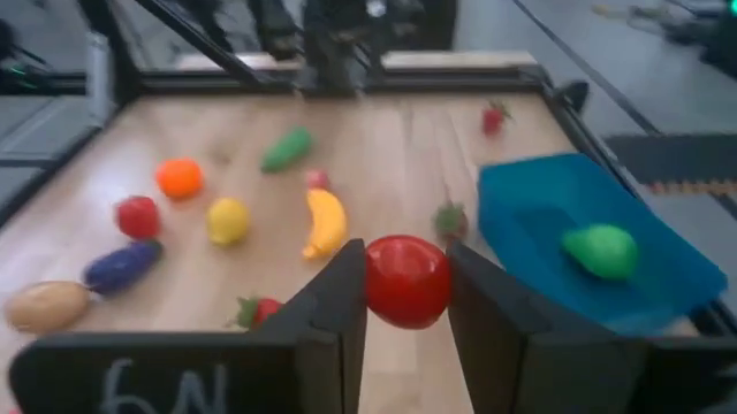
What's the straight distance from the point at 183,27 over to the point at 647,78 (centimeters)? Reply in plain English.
I get 306.1 cm.
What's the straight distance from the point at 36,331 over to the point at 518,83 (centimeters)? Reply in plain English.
I get 70.5 cm.
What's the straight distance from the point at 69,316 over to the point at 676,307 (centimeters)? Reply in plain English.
I get 49.3 cm.
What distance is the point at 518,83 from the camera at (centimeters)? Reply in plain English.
Looks like 63.8 cm.
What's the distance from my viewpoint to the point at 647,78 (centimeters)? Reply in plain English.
That's 258.5 cm.
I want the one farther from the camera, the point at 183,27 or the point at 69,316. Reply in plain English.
The farther one is the point at 183,27.
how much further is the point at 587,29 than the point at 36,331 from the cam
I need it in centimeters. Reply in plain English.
303.0 cm behind.
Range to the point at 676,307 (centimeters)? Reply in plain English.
27.6 cm or so.
